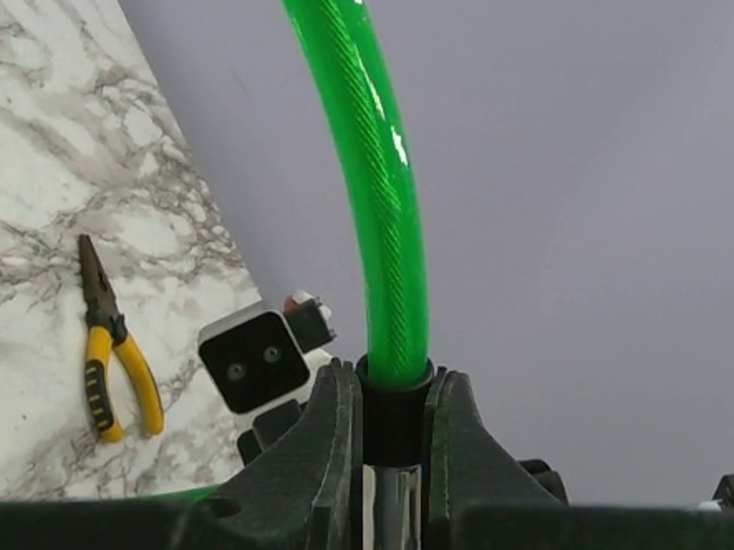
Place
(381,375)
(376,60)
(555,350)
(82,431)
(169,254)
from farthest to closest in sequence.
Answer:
(555,350), (169,254), (82,431), (381,375), (376,60)

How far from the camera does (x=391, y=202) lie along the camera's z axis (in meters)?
0.111

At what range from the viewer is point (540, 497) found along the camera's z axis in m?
0.075

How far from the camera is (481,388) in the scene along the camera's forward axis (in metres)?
0.737

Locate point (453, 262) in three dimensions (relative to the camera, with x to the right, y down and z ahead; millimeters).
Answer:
(96, -13, 715)

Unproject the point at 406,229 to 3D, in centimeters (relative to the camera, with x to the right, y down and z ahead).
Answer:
(0.7, -0.8, 11.5)

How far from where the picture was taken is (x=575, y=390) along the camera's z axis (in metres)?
0.710

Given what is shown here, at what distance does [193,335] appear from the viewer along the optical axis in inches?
23.99

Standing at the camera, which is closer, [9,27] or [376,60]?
[376,60]

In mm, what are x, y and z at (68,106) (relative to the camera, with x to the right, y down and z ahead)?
(-249, -141, 580)

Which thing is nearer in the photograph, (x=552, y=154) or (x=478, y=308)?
(x=552, y=154)

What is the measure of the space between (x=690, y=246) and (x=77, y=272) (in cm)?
57.1

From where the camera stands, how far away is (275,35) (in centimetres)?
71.6

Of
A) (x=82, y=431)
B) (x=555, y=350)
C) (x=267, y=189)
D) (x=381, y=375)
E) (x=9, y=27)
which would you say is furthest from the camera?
(x=267, y=189)

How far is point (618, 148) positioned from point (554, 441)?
0.336 m

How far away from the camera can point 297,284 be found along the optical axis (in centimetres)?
76.9

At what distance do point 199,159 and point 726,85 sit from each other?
0.564 m

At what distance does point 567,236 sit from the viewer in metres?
0.678

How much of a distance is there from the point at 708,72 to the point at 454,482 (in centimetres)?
66.0

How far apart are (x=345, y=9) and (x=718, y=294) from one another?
0.671 metres

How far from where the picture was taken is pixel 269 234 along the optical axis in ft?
2.505

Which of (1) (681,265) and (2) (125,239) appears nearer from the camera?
(2) (125,239)
